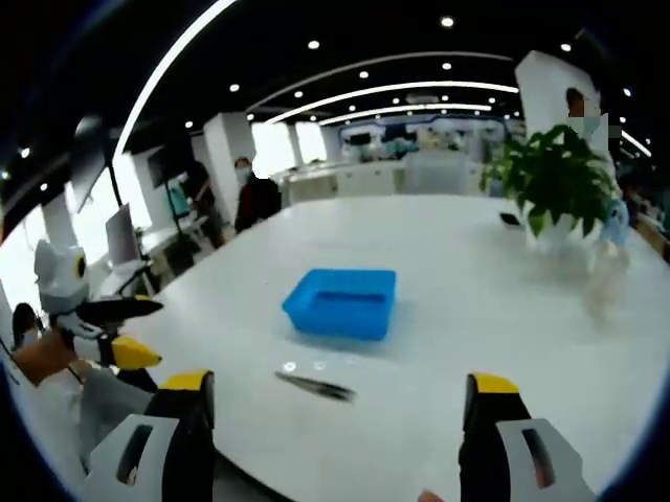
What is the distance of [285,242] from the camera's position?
73.7 cm

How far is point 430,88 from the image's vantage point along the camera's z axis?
3.41 metres

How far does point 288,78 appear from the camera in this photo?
8.964 feet

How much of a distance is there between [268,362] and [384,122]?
5964 millimetres

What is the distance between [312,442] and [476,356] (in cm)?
23.8

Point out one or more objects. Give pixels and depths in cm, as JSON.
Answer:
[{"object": "tweezers", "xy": [315, 388], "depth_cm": 25.7}]

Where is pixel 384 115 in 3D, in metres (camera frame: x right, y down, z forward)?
(1.175, -3.832, 4.590)

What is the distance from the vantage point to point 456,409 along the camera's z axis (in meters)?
0.19

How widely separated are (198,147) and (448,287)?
5.04 m

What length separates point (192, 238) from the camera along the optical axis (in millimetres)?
2006

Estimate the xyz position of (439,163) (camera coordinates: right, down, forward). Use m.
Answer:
(0.753, -0.769, 1.407)

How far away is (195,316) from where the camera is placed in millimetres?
440

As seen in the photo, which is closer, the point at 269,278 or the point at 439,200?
the point at 269,278

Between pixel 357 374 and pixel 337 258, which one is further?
pixel 337 258

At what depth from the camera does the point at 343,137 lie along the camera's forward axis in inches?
201.80

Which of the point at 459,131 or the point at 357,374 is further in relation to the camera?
the point at 459,131

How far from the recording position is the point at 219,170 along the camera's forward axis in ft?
11.41

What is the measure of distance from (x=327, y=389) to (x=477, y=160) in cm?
327.8
